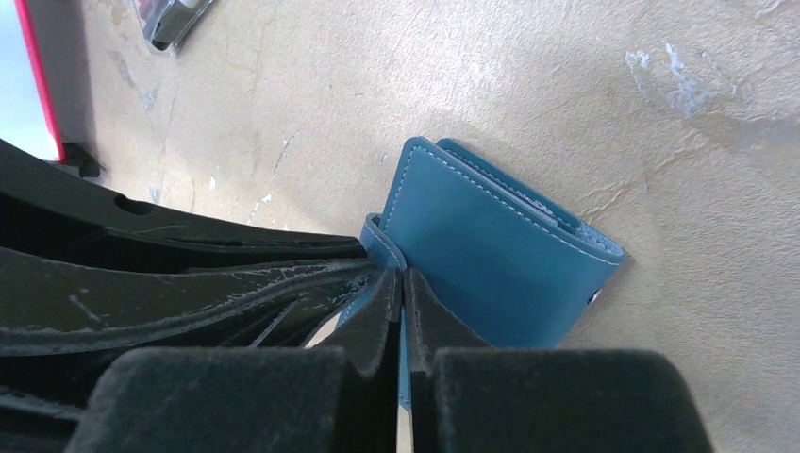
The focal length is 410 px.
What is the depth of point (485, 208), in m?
0.129
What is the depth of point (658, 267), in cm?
12.1
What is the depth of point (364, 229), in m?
0.167
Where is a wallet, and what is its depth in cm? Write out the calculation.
Pixel: (515, 261)
Opposite edges: (392, 188), (581, 311)
Span in pixels = sqrt((581 - 392)^2 + (311 - 188)^2) = 225 px
True span: about 7.6 cm
Depth = focal length * true span / span in pixels = 410 * 7.6 / 225 = 13.8 cm
